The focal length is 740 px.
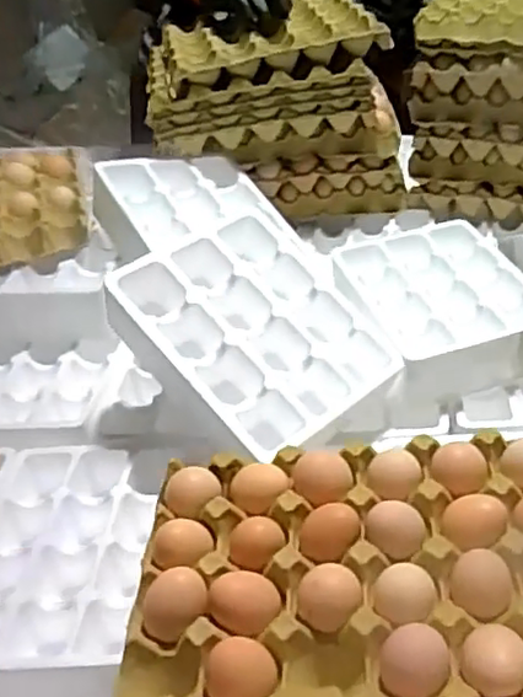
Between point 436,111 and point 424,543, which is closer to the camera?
point 424,543

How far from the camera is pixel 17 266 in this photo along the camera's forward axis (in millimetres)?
970

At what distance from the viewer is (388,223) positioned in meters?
1.108

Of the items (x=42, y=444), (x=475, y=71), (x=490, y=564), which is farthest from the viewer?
(x=475, y=71)

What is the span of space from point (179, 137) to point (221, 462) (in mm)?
565

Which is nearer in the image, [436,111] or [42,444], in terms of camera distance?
[42,444]

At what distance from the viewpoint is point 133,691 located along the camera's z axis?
0.451 metres

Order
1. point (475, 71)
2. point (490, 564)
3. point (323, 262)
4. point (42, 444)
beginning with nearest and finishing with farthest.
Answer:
point (490, 564)
point (42, 444)
point (475, 71)
point (323, 262)

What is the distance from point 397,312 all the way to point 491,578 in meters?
0.411

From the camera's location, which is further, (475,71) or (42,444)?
(475,71)

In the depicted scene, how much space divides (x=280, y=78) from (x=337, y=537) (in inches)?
26.14

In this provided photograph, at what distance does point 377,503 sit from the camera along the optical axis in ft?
1.662

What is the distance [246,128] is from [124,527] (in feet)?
1.817

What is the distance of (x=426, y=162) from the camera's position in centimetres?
107.0

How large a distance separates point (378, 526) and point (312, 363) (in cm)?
24.7

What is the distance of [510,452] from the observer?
1.739 ft

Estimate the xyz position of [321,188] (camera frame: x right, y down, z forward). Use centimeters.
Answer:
(9.1, -23.3, 109.8)

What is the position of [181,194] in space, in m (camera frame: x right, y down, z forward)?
(-0.097, -0.195, 0.990)

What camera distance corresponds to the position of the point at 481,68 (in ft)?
3.117

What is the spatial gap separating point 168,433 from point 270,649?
1.216ft

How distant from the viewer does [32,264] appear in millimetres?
971

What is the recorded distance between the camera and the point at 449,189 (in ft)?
3.475

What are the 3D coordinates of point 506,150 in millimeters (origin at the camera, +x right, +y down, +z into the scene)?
(337, -272, 991)
